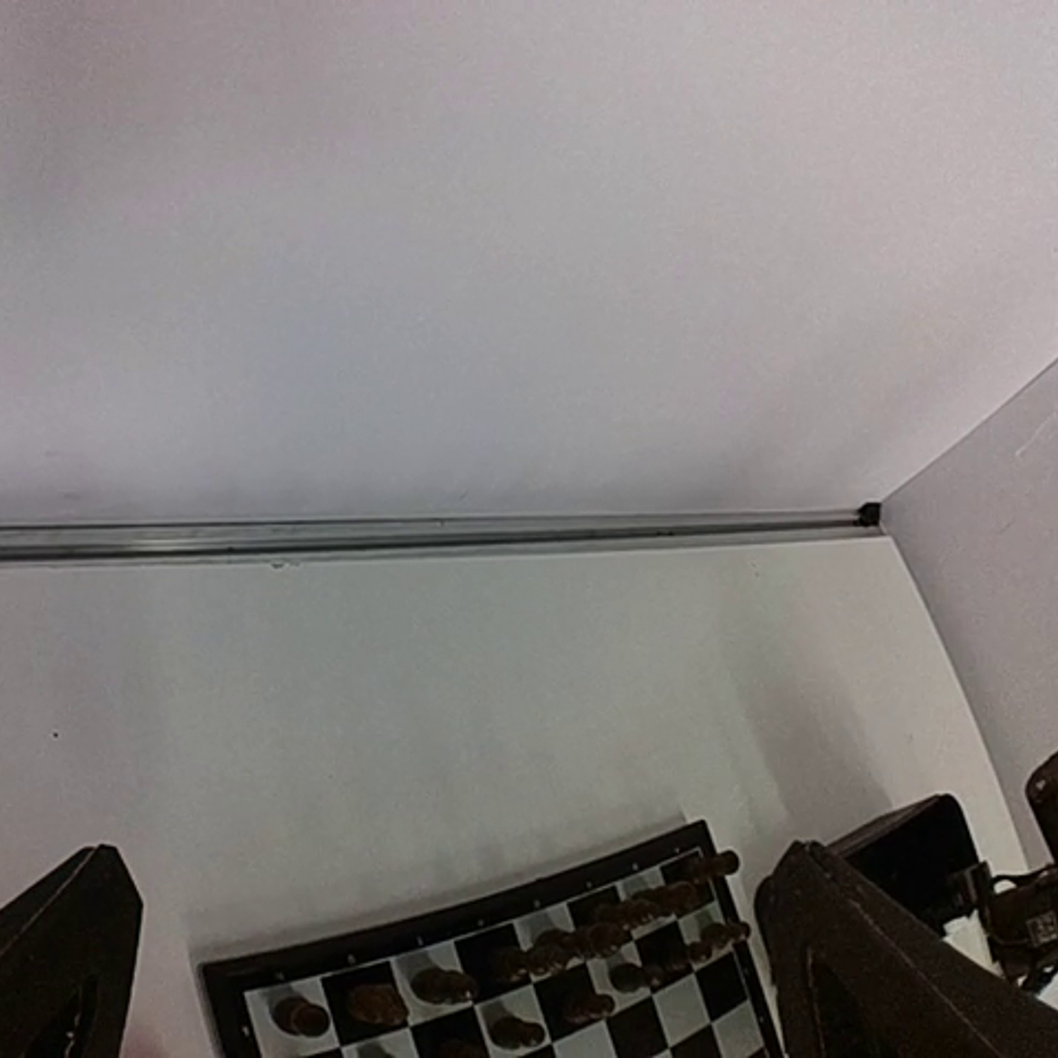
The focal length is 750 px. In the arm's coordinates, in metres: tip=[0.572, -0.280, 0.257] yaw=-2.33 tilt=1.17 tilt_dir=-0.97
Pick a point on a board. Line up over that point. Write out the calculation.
Board: at (704, 1008)
Going straight down, the gripper lands at: (195, 966)
Error right in the picture ~ 0.256 m
Error up in the picture ~ -0.018 m
Picture right, in the arm's axes = (cos(yaw), sin(yaw)) = (cos(-2.33), sin(-2.33)) = (-0.688, -0.725)
Picture up, in the arm's axes = (-sin(yaw), cos(yaw)) = (0.725, -0.688)
Move = error right * picture right + error up * picture up = 0.256 * (-0.688, -0.725) + (-0.018) * (0.725, -0.688) = (-0.189, -0.173) m
Target = tip + move = (0.572, -0.280) + (-0.189, -0.173) = (0.383, -0.453) m
Distance to move = sqrt((-0.189)**2 + (-0.173)**2) = 0.256 m
Lined up before the move (within 0.02 m)? 0.256 >= 0.02, so no
